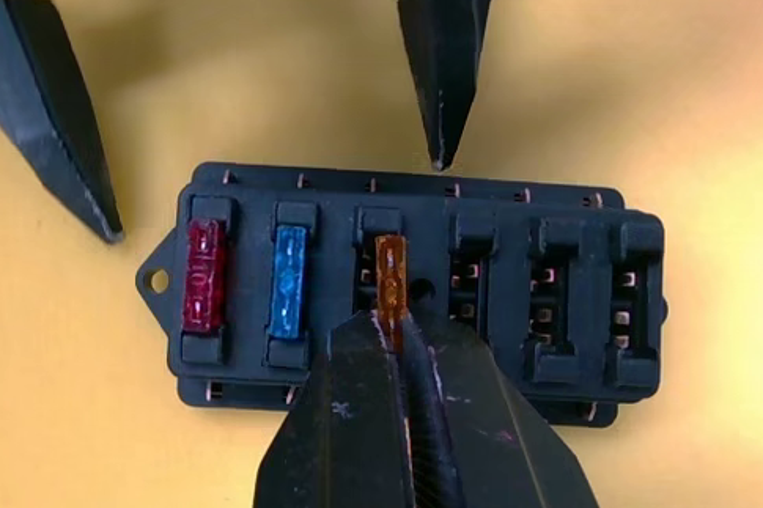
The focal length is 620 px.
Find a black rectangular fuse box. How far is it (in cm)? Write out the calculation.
Location: (545, 266)
Opposite edges: (137, 280), (665, 310)
Size in pixels = √((665 − 137)² + (310 − 280)²) = 529 px
True size ≈ 10.7 cm
Depth = focal length × true size / size in pixels = 620 × 10.7 / 529 = 12.5 cm
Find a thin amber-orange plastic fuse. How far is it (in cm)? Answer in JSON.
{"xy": [390, 247], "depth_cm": 10.9}
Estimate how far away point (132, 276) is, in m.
0.14
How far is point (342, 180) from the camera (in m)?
0.13
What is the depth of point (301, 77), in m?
0.14
